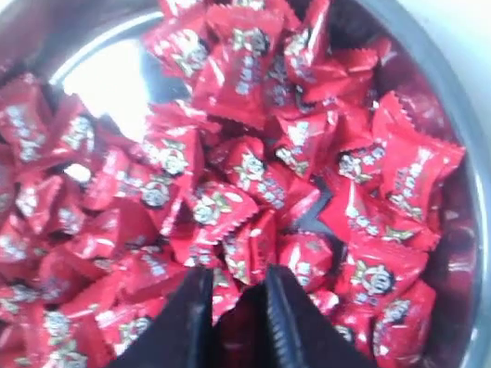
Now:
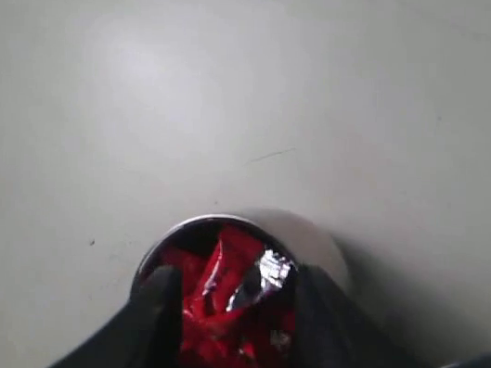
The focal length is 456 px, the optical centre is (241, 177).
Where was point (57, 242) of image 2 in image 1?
out of view
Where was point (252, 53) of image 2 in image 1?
out of view
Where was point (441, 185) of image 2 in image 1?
out of view
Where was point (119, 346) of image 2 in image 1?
on the gripper
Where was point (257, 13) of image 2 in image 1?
out of view
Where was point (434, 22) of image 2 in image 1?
out of view
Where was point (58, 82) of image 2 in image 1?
out of view
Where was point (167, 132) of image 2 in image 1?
out of view
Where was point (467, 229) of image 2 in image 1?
out of view
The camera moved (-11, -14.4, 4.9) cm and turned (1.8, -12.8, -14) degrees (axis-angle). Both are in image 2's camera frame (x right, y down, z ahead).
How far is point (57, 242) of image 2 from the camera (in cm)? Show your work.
Same point in image 1: out of view, so can't triangulate
Estimated depth ≈ 27.3 cm
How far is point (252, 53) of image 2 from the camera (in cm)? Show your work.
Same point in image 1: out of view, so can't triangulate
Estimated depth ≈ 23.6 cm
